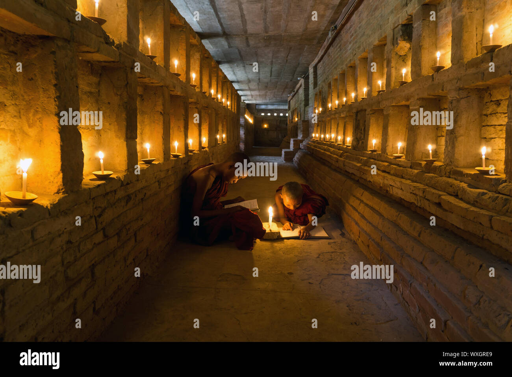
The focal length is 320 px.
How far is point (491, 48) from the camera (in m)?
3.36
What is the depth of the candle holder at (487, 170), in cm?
351.8
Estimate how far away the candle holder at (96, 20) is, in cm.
332.4
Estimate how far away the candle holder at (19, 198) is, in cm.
228.3
